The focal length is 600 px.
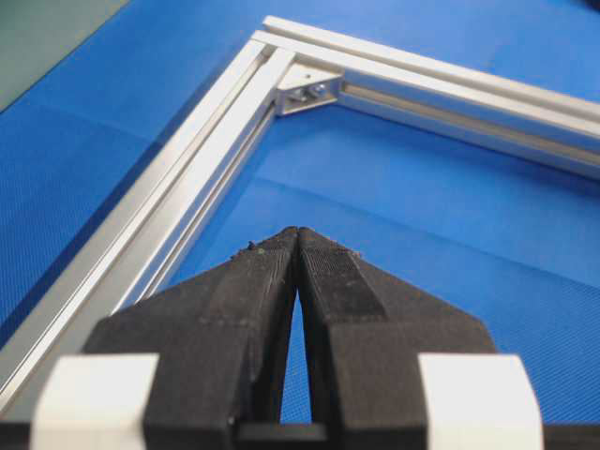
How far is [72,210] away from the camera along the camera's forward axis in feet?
0.951

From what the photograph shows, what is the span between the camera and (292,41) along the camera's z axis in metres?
0.357

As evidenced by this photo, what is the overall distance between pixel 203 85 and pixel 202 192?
4.48 inches

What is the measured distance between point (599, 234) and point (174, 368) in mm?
291

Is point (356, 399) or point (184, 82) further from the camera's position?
point (184, 82)

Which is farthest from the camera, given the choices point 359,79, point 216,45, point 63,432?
point 216,45

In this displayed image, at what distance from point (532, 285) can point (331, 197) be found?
105 millimetres

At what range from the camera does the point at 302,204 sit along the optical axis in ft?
0.988

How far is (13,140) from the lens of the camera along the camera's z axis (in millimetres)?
320

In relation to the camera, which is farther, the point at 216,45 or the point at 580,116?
the point at 216,45

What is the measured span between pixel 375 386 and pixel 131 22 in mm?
390

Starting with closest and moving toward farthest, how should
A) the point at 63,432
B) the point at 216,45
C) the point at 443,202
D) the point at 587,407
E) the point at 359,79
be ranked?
1. the point at 63,432
2. the point at 587,407
3. the point at 443,202
4. the point at 359,79
5. the point at 216,45

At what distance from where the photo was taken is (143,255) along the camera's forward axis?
0.243 metres

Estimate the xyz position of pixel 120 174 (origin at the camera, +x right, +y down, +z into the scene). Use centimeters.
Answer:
(-8.7, -2.4, 30.8)

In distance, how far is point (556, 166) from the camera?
1.084 ft

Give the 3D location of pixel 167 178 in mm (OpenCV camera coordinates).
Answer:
(-58, -20, 281)

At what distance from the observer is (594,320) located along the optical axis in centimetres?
26.8

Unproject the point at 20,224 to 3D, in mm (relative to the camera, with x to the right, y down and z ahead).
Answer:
(-128, 2, 282)

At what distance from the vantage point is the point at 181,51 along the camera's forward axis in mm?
385

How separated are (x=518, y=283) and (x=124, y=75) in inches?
10.01

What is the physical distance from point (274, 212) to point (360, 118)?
0.092 meters

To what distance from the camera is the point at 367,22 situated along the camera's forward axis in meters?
0.424

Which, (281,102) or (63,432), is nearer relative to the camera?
(63,432)
